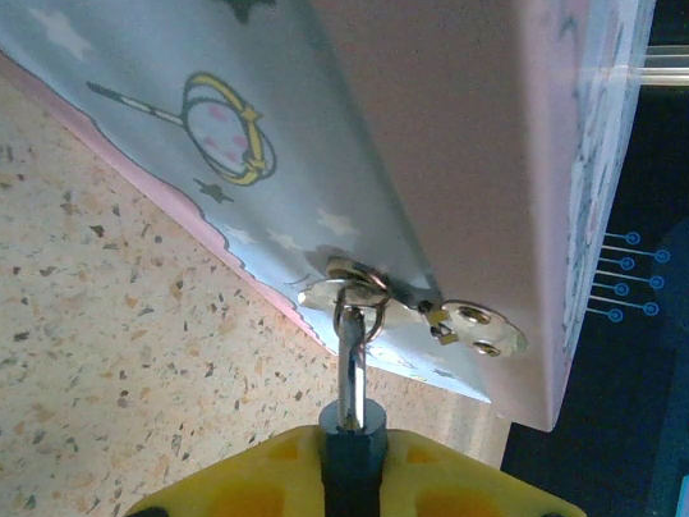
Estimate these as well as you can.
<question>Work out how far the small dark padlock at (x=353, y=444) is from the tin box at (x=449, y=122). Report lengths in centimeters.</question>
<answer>~5.0 cm</answer>
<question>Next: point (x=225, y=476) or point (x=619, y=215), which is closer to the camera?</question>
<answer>Point (x=225, y=476)</answer>
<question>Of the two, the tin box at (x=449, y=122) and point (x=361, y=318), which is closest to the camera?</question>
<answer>The tin box at (x=449, y=122)</answer>
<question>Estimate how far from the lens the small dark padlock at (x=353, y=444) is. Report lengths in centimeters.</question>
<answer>~7.3 cm</answer>
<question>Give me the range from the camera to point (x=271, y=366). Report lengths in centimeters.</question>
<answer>~14.4 cm</answer>
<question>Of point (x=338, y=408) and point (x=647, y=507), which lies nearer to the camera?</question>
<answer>Point (x=338, y=408)</answer>
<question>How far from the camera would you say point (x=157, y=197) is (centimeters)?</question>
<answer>~9.3 cm</answer>
